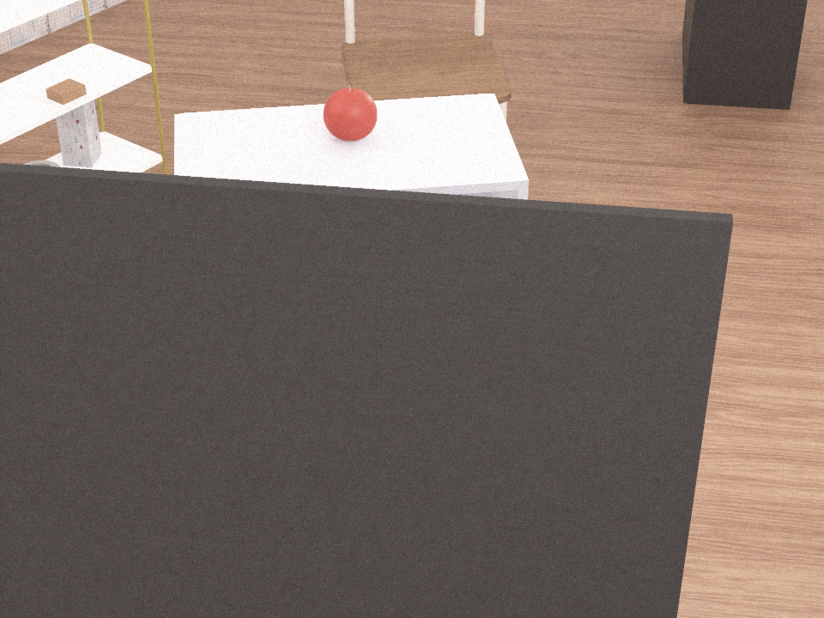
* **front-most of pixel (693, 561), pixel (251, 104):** pixel (693, 561)
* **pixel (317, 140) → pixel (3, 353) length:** 0.6 metres
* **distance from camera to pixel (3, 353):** 2.0 metres
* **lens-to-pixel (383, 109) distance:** 2.3 metres
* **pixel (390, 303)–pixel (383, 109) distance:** 0.5 metres
